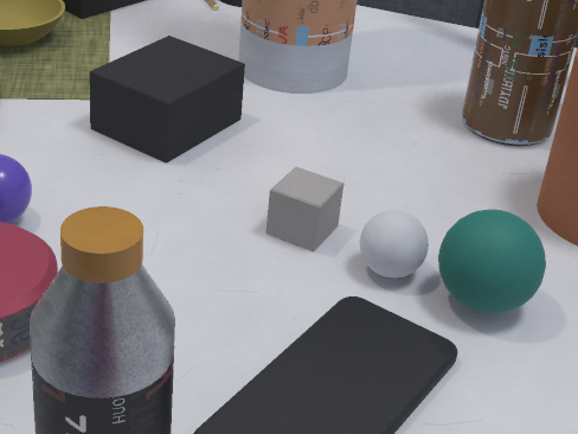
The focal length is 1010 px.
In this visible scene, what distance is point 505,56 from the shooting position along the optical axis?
0.699 metres

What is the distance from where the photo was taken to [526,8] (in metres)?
0.677

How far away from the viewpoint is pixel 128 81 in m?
0.669

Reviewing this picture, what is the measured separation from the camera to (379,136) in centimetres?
73.0

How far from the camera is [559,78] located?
71.2cm

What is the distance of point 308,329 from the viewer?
1.749 ft

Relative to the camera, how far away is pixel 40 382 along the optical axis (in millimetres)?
379

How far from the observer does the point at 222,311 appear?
550 mm
